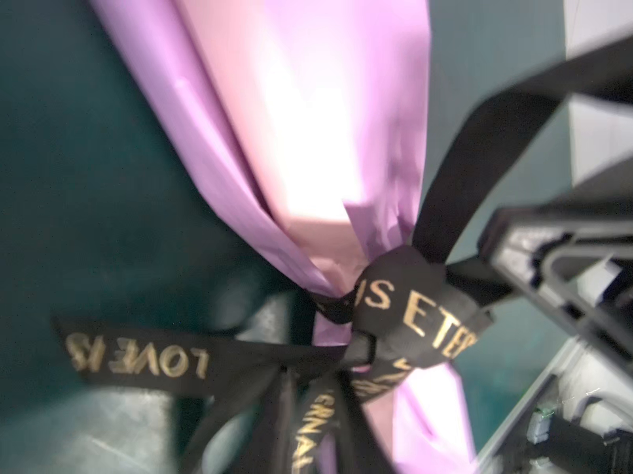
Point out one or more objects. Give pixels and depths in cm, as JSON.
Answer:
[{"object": "black ribbon", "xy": [409, 303], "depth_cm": 8.8}]

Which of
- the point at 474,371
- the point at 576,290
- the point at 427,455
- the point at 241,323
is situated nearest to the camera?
the point at 576,290

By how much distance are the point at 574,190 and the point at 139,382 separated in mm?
168

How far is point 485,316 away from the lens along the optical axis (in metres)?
0.088

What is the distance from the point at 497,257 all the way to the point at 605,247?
0.025 metres

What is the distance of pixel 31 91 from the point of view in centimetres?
9.8

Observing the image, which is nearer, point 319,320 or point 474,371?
point 319,320

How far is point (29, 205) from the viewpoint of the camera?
0.098 meters

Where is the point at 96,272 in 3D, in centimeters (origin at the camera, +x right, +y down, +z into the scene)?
(-9.2, 1.4, 11.0)

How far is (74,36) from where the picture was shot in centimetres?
10.5

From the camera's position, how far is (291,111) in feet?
0.308

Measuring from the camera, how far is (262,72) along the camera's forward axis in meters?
0.088

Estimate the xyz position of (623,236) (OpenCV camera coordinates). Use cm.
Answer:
(8.0, 0.0, 7.0)

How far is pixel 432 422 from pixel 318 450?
11.4cm

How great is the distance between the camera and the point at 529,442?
0.358 meters

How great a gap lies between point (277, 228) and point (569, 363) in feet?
1.927

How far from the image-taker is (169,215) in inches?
4.89

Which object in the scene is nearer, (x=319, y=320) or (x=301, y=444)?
(x=301, y=444)
